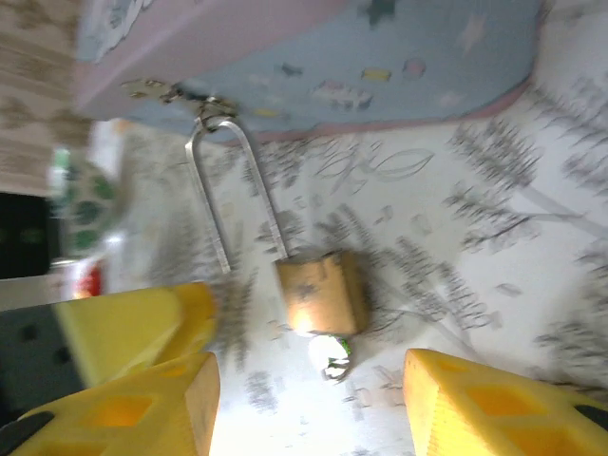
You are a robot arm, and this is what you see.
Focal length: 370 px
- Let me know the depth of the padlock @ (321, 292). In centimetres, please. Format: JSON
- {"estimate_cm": 11.4}
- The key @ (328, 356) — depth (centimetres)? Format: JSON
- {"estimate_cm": 12.9}
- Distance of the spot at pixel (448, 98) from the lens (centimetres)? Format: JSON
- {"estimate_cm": 9.2}
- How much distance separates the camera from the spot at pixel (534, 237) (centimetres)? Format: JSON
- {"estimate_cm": 8.5}
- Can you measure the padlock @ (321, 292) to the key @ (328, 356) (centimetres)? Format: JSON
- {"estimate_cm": 2.9}
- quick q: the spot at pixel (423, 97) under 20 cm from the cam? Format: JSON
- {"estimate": true}
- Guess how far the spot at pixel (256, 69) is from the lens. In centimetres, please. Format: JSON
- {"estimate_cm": 9.1}
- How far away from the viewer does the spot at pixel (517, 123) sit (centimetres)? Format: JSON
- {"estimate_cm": 9.0}
